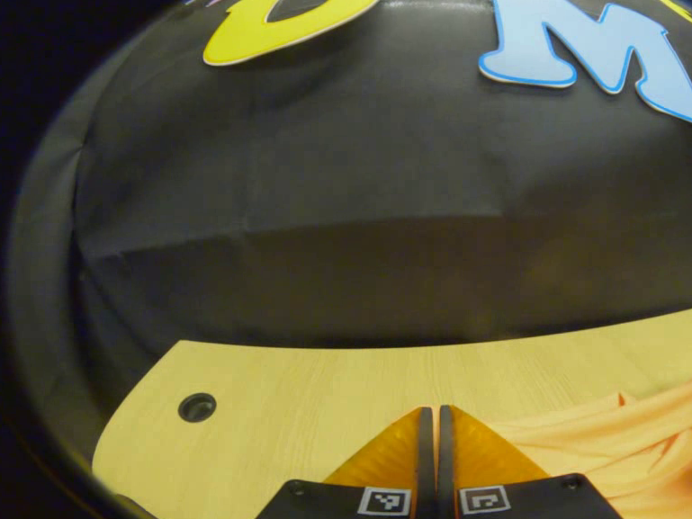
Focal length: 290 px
Q: Report the depth value at the spot at pixel 283,469.
A: Measured from the camera, the spot at pixel 283,469 is 18.6 centimeters away.
Q: Need to know the nearer one: the spot at pixel 260,391 or the spot at pixel 482,157.
A: Weighing the spot at pixel 260,391 against the spot at pixel 482,157 for camera distance, the nearer is the spot at pixel 482,157.
Q: Assess if the spot at pixel 470,111 is at a larger distance from the camera than the spot at pixel 299,154. Write 1 for yes and 0 for no.
A: 0
Q: Find the depth of the spot at pixel 430,232.
A: The spot at pixel 430,232 lies at roughly 29.3 centimeters from the camera.
Q: Tell me the distance from the viewpoint to the spot at pixel 537,290.
A: The distance from the camera to the spot at pixel 537,290 is 28.6 centimeters.
